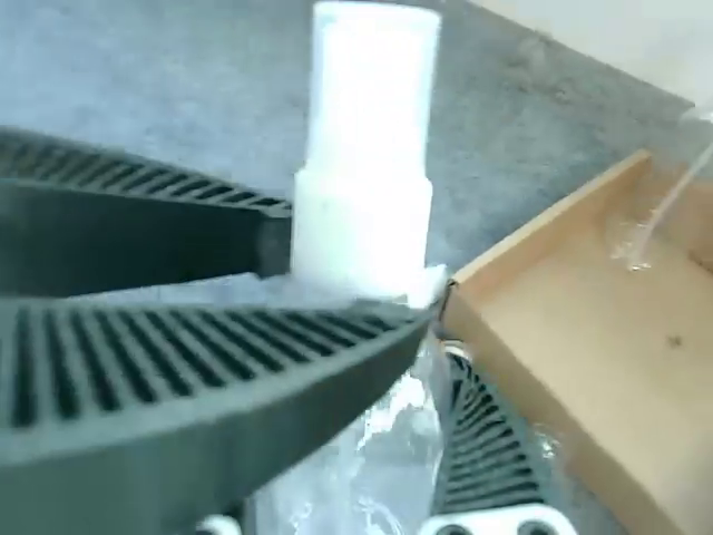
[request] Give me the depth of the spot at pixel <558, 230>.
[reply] Its depth is about 26.8 cm.
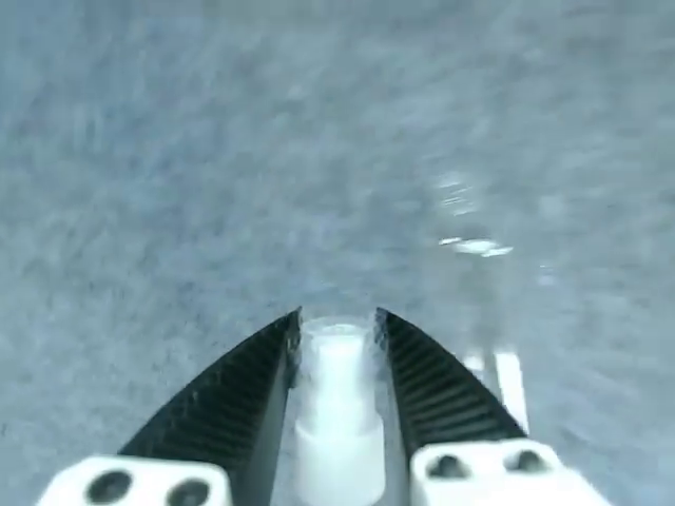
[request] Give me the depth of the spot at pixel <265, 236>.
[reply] Its depth is about 21.7 cm.
